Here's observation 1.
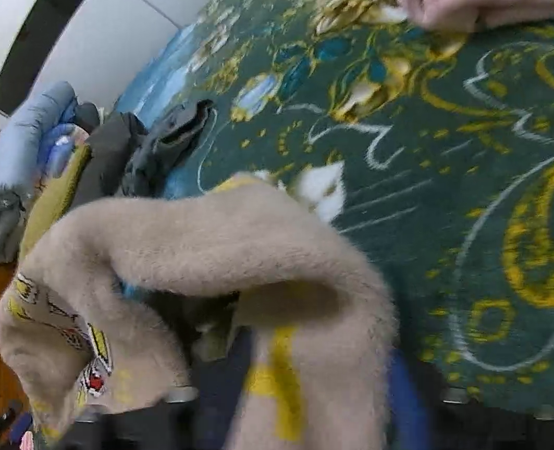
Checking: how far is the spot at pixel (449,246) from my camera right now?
Approximately 117 mm.
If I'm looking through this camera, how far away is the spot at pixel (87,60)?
Approximately 1410 mm.
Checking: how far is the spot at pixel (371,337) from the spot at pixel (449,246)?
Approximately 50 mm.
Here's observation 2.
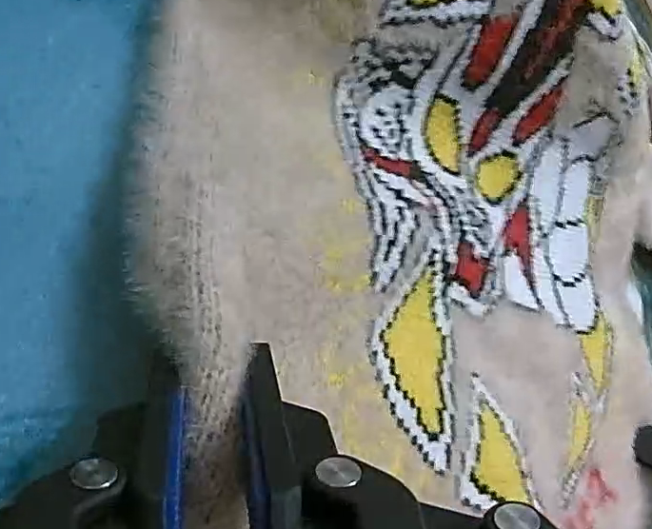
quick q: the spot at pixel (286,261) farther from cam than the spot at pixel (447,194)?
No.
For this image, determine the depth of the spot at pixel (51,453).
Approximately 109 mm.
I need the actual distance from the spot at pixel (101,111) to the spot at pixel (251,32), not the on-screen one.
Approximately 63 mm.
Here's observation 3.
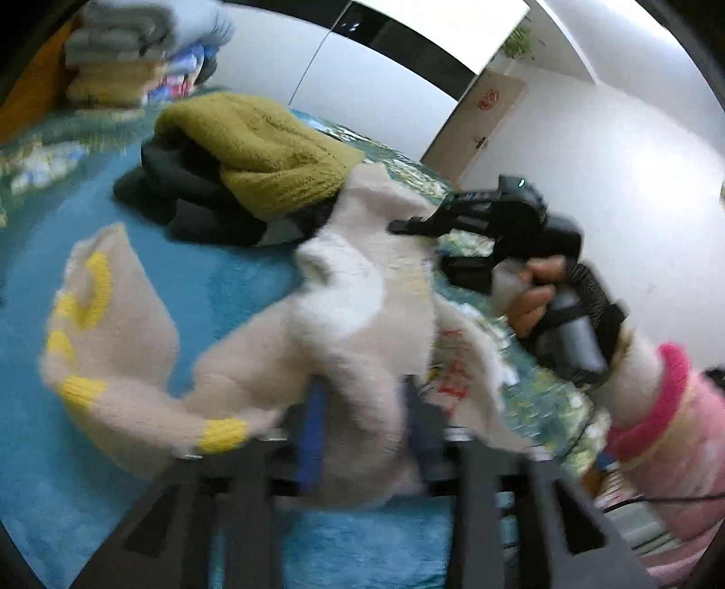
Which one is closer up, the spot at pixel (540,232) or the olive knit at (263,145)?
The spot at pixel (540,232).
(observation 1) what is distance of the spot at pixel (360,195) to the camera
Approximately 161 mm.
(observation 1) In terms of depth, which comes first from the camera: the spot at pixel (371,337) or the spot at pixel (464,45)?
The spot at pixel (371,337).
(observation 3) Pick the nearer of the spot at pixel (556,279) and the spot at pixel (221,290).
The spot at pixel (556,279).
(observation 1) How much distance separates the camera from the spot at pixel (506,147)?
Approximately 112 mm.
